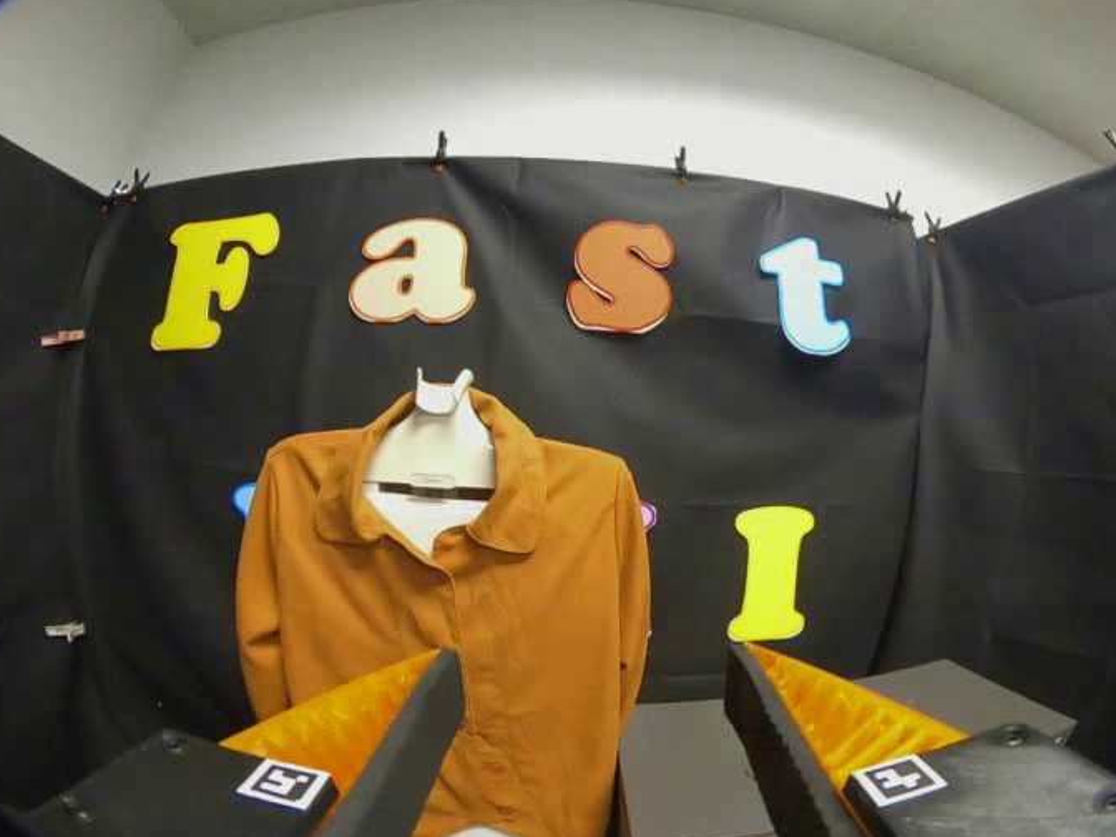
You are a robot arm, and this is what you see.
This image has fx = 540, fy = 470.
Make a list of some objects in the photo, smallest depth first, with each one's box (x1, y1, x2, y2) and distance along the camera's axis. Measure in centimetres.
- yellow letter: [151, 213, 281, 350]; 81.8 cm
- yellow letter: [349, 218, 477, 324]; 90.9 cm
- brown letter: [566, 221, 676, 334]; 96.9 cm
- yellow letter: [727, 507, 814, 641]; 98.9 cm
- black curtain: [78, 158, 928, 752]; 99.6 cm
- blue letter: [759, 237, 850, 355]; 101.7 cm

